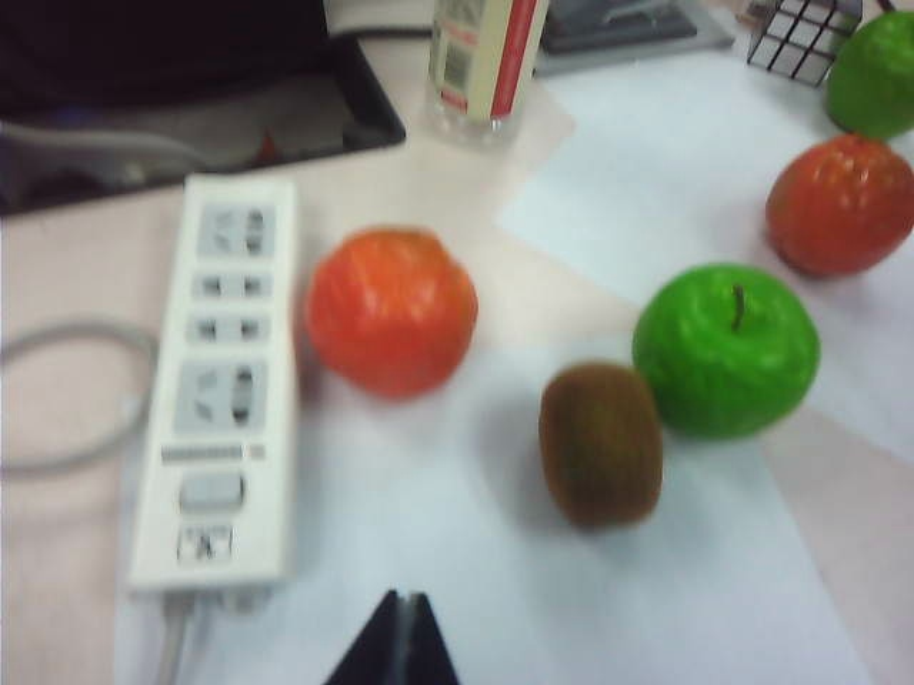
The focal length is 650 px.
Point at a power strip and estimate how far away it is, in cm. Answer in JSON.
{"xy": [217, 488], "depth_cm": 24.5}
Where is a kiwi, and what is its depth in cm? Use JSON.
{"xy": [601, 443], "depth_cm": 25.8}
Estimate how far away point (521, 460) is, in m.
0.31
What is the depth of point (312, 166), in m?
0.39
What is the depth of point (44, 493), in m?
0.27
